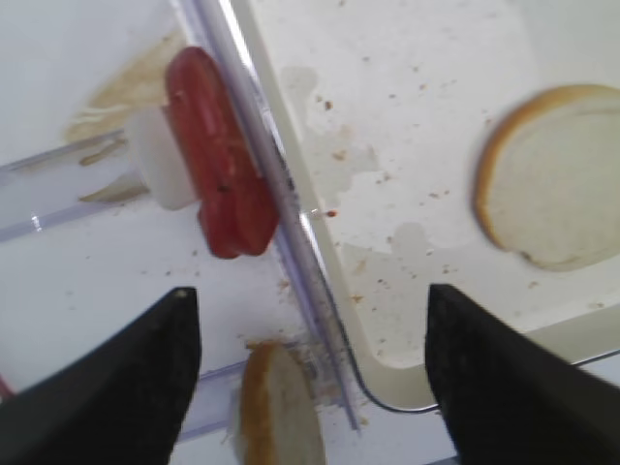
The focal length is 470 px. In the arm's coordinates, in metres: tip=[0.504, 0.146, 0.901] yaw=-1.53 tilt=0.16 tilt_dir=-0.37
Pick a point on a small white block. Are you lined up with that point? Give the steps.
Small white block: at (166, 170)
Spot straight below the gripper: (295, 213)
Offset right in the picture ≈ -0.052 m
Offset up in the picture ≈ 0.028 m
Picture right, in the arm's axes = (cos(yaw), sin(yaw)) = (cos(-1.53), sin(-1.53)) = (0.041, -0.999)
Picture up, in the arm's axes = (-sin(yaw), cos(yaw)) = (0.999, 0.041)
Move = offset right * picture right + offset up * picture up = -0.052 * (0.041, -0.999) + 0.028 * (0.999, 0.041) = (0.026, 0.053) m
Goal = tip + move = (0.504, 0.146) + (0.026, 0.053) = (0.530, 0.199) m
Distance to move = sqrt(0.026^2 + 0.053^2) = 0.059 m
Lined up (within 0.02 m)? 0.059 >= 0.02, so no
